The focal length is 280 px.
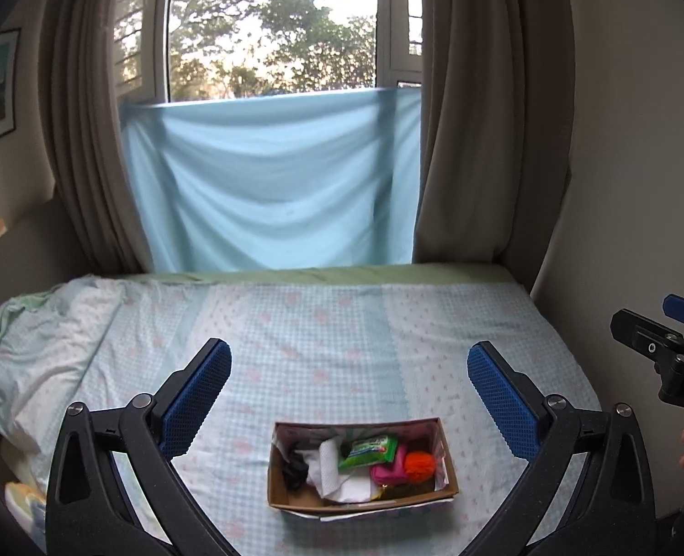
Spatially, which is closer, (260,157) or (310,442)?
(310,442)

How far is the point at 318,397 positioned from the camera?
62.5 centimetres

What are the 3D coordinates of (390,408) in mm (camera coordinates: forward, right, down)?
(598, 110, 303)

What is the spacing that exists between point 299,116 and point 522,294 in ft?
3.392

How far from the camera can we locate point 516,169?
0.786 meters

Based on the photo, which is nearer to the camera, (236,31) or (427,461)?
(427,461)

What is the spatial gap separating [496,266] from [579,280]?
0.357 meters

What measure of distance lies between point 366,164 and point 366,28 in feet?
1.836

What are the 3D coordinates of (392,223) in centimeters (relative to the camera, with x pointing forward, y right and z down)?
(116.7, 21.5, -22.9)

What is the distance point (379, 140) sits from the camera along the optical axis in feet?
3.159

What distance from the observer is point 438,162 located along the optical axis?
80.7 cm

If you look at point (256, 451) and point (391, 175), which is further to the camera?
point (391, 175)

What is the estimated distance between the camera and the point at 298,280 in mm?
963

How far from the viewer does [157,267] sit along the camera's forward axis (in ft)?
3.857

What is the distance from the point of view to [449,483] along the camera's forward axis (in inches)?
14.71

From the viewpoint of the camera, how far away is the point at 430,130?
0.781 m

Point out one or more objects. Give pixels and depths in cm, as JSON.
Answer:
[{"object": "fuzzy orange pompom", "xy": [419, 467], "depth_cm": 43.0}, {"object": "glossy green plastic packet", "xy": [368, 449], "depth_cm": 45.4}, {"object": "brown cardboard box", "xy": [362, 494], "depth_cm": 41.5}, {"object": "pale blue checked cotton bedsheet", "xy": [332, 339], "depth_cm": 76.5}]

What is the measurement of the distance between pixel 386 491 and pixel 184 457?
1.439ft
